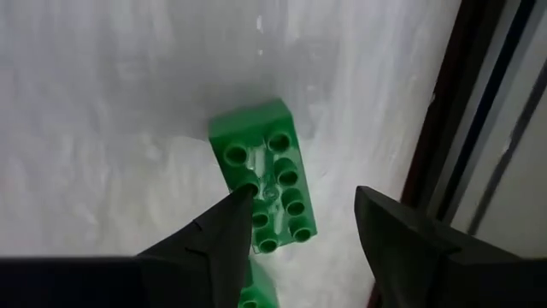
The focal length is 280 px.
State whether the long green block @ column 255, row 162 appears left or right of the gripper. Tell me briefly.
left
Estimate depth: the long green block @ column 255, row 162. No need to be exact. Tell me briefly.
Looks like 4 inches.
